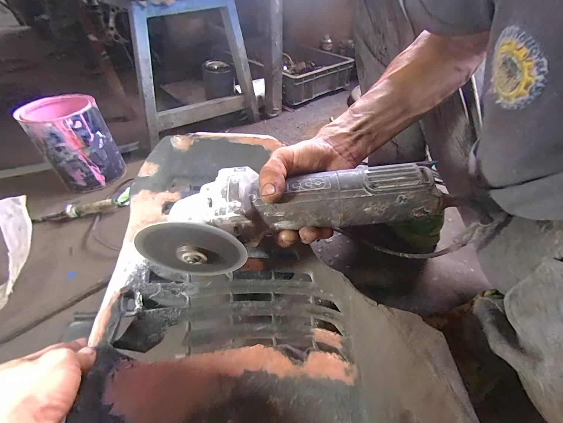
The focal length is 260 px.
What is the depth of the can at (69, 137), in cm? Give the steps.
Endpoints: (49, 97), (94, 191)
Actual span ≈ 27.2 cm
Span in the image = √((94 − 49)² + (191 − 97)²) = 104 px
Depth = focal length × actual span ÷ span in the image = 260 × 27.2 ÷ 104 = 68.0 cm
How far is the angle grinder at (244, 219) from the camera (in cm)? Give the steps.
Endpoints: (134, 247), (427, 164)
Actual span ≈ 30.5 cm
Span in the image = √((427 − 134)² + (247 − 164)²) = 305 px
Depth = focal length × actual span ÷ span in the image = 260 × 30.5 ÷ 305 = 26.0 cm
